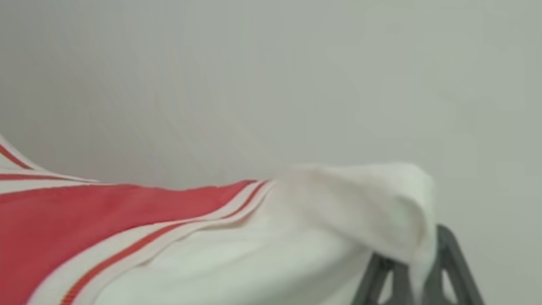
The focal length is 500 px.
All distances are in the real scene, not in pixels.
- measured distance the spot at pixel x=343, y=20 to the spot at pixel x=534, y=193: 7 inches
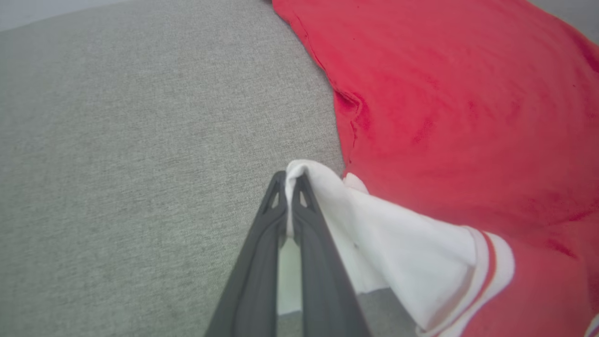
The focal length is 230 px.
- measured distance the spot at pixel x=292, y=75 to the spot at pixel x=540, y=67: 9 inches
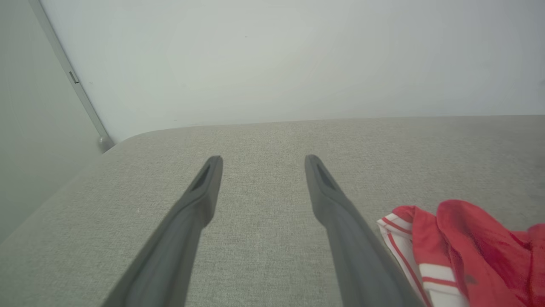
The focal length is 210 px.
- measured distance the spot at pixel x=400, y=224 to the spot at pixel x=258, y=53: 21 inches
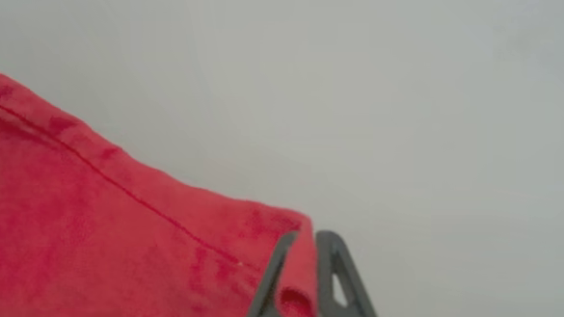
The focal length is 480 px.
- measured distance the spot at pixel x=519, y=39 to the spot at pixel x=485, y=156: 3 inches
